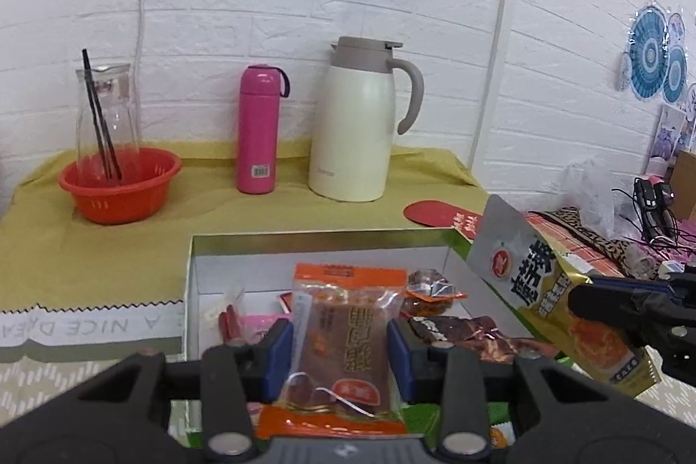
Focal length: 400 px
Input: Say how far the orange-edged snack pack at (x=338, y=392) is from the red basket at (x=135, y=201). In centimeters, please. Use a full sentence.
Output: Measured point to point, the orange-edged snack pack at (x=338, y=392) and the red basket at (x=135, y=201) are 43.6 centimeters apart.
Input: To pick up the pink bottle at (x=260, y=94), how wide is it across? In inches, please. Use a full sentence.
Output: The pink bottle at (x=260, y=94) measures 2.4 inches across.
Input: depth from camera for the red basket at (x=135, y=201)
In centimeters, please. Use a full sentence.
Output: From the viewpoint of this photo, the red basket at (x=135, y=201) is 46.6 centimeters away.
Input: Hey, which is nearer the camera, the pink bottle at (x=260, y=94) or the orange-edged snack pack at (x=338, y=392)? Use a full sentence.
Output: Between the orange-edged snack pack at (x=338, y=392) and the pink bottle at (x=260, y=94), the nearer to the camera turns out to be the orange-edged snack pack.
